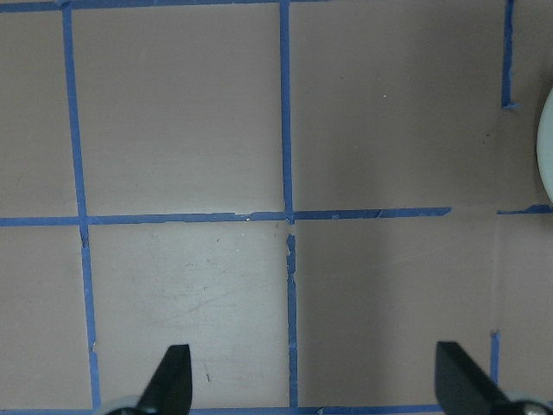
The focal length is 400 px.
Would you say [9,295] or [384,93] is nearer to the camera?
[384,93]

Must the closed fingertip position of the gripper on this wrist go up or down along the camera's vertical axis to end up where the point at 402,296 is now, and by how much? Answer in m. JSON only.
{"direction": "down", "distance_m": 0.045}

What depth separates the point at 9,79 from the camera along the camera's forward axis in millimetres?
443

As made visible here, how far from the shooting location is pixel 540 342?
47.0cm

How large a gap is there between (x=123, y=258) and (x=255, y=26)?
30.0cm

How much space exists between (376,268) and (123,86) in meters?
0.351

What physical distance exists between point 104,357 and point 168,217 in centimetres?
18.8

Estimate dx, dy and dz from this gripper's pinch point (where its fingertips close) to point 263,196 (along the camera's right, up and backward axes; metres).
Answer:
(-0.029, 0.072, -0.295)

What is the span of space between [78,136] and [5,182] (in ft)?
0.333

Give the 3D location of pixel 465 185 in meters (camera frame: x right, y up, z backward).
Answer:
(0.210, 0.027, -0.451)

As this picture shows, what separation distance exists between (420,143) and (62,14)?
16.41 inches

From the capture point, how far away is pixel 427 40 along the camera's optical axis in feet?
1.422

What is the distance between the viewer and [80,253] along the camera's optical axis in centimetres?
46.4

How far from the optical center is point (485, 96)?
0.440 metres

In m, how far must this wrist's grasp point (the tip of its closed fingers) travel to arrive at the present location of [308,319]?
0.319

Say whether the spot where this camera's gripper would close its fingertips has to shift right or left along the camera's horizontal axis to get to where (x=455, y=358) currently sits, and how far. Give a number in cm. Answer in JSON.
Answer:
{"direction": "right", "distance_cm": 4.5}

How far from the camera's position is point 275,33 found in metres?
0.435

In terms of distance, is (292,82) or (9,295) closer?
(292,82)

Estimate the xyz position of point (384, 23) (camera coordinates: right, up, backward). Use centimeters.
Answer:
(11.4, 20.0, -43.2)

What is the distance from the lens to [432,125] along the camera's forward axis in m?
0.444

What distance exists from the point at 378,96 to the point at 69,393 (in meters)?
0.504

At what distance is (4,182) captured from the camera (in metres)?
0.456

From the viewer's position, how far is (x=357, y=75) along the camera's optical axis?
43.9cm

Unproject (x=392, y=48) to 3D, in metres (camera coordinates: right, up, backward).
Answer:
(0.124, 0.174, -0.435)
